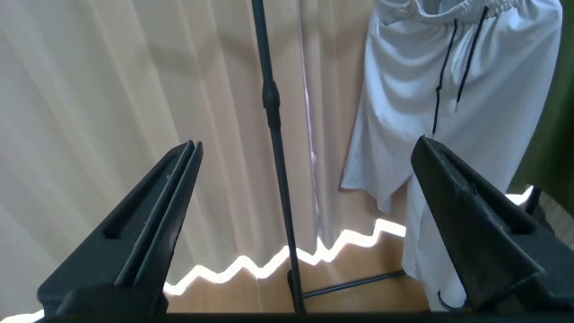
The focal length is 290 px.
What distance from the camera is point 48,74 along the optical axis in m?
0.644

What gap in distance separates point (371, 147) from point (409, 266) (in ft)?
1.120

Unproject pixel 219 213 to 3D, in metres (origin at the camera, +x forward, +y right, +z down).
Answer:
(0.951, -0.213, 0.176)

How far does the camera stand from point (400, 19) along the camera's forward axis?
59.4 cm

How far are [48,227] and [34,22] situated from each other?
58.6cm

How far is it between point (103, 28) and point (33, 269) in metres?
0.845

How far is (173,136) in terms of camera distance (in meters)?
0.779

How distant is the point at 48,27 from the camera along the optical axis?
0.600 meters

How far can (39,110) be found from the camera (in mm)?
681

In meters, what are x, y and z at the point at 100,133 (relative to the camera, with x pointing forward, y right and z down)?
(0.737, -0.468, -0.068)

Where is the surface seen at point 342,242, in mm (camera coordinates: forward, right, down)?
(1112, 220, 317)

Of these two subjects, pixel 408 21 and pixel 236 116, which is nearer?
pixel 408 21

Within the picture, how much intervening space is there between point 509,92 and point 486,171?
0.510ft

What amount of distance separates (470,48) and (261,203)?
2.258 ft

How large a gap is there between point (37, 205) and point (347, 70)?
3.077ft

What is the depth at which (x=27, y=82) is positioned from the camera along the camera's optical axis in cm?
64.6

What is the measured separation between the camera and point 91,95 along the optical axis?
27.02 inches

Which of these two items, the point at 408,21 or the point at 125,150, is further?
the point at 125,150

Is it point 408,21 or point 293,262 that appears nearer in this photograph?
point 408,21

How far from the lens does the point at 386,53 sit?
63.9 centimetres

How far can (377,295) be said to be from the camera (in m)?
0.954
